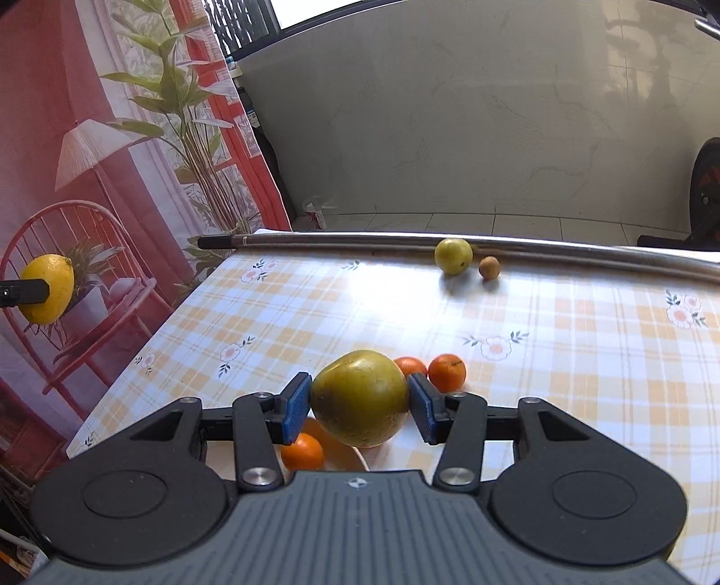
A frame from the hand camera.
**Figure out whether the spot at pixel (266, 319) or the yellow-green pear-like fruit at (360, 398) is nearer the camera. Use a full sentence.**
Weighing the yellow-green pear-like fruit at (360, 398) against the spot at pixel (266, 319) for camera distance, the nearer is the yellow-green pear-like fruit at (360, 398).

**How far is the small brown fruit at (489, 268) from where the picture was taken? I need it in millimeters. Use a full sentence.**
The small brown fruit at (489, 268) sits 376 millimetres from the camera.

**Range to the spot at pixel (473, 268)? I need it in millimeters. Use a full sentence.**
From the viewpoint of this photo, the spot at pixel (473, 268) is 410 millimetres away.

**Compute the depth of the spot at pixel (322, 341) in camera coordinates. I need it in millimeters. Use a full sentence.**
The camera is separated from the spot at pixel (322, 341) by 386 millimetres.

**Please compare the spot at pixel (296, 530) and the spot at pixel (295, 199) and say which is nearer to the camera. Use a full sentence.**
Between the spot at pixel (296, 530) and the spot at pixel (295, 199), the one that comes first in depth is the spot at pixel (296, 530).

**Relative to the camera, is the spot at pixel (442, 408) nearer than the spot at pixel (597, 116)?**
Yes.

